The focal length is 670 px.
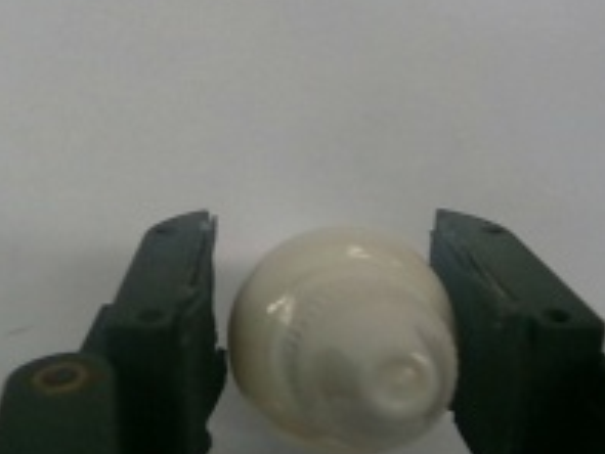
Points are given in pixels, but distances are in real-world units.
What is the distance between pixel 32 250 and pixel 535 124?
0.358 feet

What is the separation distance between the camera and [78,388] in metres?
0.066

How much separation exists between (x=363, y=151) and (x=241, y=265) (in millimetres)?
35

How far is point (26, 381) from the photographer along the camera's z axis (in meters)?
0.067

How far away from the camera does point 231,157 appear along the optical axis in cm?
14.0

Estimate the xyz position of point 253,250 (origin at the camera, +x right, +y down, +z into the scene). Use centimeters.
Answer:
(-1.0, 0.5, 13.9)

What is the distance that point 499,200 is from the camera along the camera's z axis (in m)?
0.143

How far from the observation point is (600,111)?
14.6cm

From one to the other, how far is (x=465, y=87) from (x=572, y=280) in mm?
47

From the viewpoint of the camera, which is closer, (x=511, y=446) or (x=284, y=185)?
(x=511, y=446)

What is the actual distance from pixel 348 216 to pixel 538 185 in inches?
1.61

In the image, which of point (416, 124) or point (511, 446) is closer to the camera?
point (511, 446)

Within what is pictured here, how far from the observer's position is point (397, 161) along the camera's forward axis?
0.142 m

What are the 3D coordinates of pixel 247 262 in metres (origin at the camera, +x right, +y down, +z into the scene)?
(-0.012, 0.007, 0.138)

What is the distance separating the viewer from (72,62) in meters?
0.139

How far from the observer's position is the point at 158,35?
141mm

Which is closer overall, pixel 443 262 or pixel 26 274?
pixel 443 262

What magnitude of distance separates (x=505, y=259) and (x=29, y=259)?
0.095 m

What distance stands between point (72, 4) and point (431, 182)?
0.086m

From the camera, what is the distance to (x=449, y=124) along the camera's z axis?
0.471 feet

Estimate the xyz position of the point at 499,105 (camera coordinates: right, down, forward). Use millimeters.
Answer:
(42, -26, 145)
